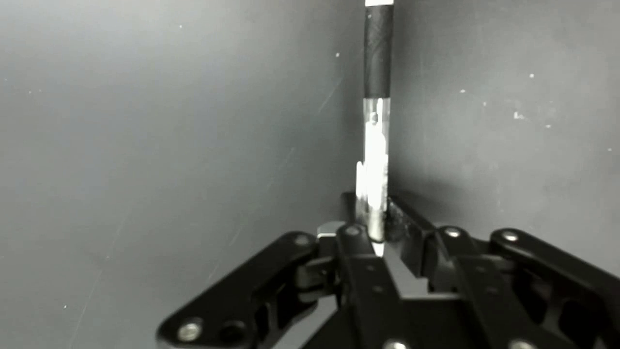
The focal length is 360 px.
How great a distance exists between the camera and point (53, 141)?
0.663 feet

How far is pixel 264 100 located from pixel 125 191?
9.9cm

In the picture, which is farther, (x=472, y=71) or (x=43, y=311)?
(x=43, y=311)

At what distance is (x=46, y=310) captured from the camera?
0.237 meters

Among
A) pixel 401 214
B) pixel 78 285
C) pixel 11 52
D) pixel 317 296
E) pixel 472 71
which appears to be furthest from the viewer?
pixel 78 285

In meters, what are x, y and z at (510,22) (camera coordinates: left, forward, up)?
(-0.089, 0.160, 0.069)

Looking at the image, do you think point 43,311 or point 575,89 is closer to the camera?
point 575,89

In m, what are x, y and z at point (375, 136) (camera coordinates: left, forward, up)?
(-0.027, 0.150, 0.017)

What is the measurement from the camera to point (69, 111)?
0.196 meters

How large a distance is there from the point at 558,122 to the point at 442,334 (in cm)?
13.7

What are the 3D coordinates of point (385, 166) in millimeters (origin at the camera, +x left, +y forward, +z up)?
(-32, 155, 4)

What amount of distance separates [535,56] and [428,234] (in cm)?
10.4

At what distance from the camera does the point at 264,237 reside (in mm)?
203

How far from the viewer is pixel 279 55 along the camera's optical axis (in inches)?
6.88

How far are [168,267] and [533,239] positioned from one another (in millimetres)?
191

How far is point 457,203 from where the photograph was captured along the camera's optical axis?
7.26 inches

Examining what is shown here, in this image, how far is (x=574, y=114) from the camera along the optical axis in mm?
167

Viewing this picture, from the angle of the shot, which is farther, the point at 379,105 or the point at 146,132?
the point at 146,132

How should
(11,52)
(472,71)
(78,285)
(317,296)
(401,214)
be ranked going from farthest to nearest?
1. (78,285)
2. (11,52)
3. (472,71)
4. (401,214)
5. (317,296)

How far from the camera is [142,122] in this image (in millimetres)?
193

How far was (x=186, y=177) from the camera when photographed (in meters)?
0.199

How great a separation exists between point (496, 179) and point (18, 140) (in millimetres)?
263

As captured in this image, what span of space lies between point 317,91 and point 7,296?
0.810ft
